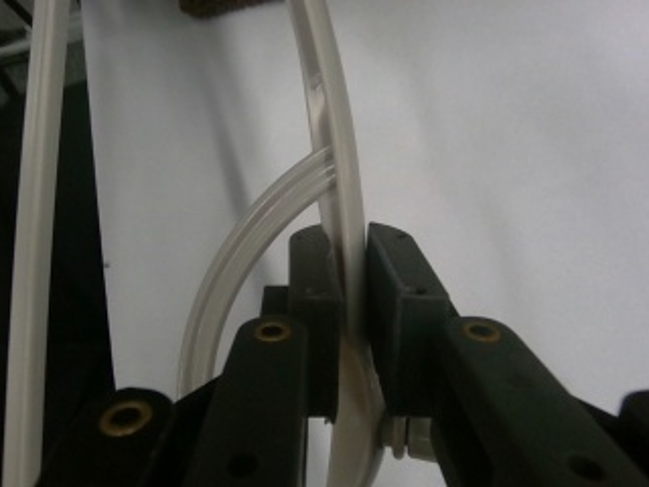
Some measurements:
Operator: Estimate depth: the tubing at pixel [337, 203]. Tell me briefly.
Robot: It's 9.3 centimeters away.
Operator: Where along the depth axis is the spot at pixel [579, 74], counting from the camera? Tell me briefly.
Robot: Roughly 24.4 centimeters from the viewpoint.
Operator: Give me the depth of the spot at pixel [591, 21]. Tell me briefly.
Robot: Around 25.5 centimeters.
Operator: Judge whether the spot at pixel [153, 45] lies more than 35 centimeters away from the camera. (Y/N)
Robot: N.
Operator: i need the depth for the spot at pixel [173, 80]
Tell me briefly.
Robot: Roughly 25.6 centimeters.
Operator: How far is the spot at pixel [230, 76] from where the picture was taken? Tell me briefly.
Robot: Approximately 25.5 centimeters.
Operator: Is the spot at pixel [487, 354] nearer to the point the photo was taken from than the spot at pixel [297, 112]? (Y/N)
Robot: Y.
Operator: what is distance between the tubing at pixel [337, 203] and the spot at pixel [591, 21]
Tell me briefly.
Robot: 24.9 centimeters or so.
